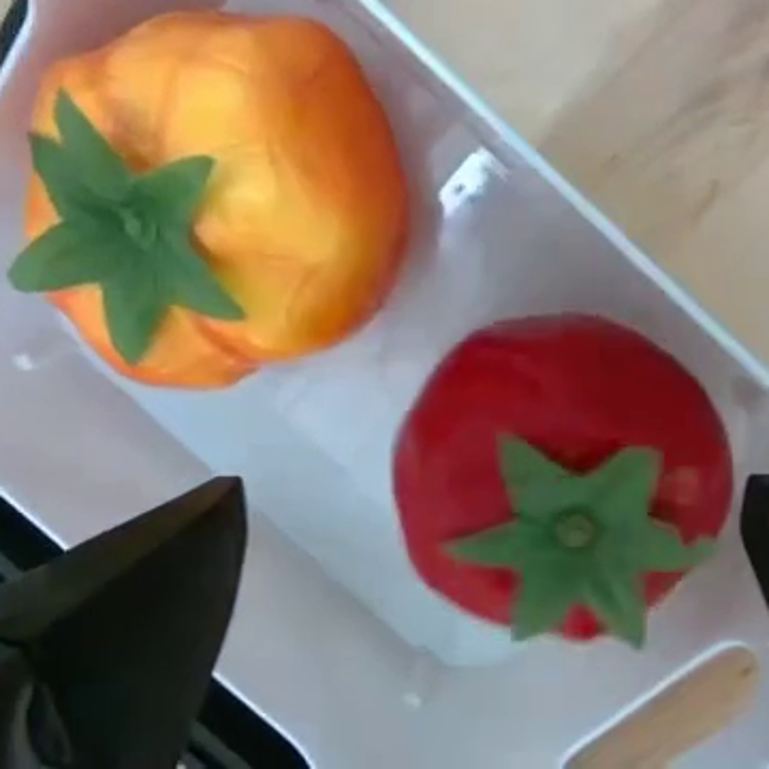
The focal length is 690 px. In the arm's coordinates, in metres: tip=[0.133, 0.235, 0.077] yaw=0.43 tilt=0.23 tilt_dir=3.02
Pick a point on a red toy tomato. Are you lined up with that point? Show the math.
Red toy tomato: pixel (565, 466)
Where the gripper would land: (504, 481)
Error right in the image ~ 0.011 m
Error up in the image ~ 0.002 m
Image right, in the arm's axes = (cos(yaw), sin(yaw)) = (cos(0.43), sin(0.43)) = (0.909, 0.417)
Image up, in the arm's axes = (-sin(yaw), cos(yaw)) = (-0.417, 0.909)
Move = error right * image right + error up * image up = 0.011 * (0.909, 0.417) + 0.002 * (-0.417, 0.909) = (0.009, 0.006) m
Goal = tip + move = (0.133, 0.235) + (0.009, 0.006) = (0.142, 0.241) m
Distance to move = sqrt(0.009**2 + 0.006**2) = 0.011 m
Lined up (within 0.02 m)? 0.011 < 0.02, so yes
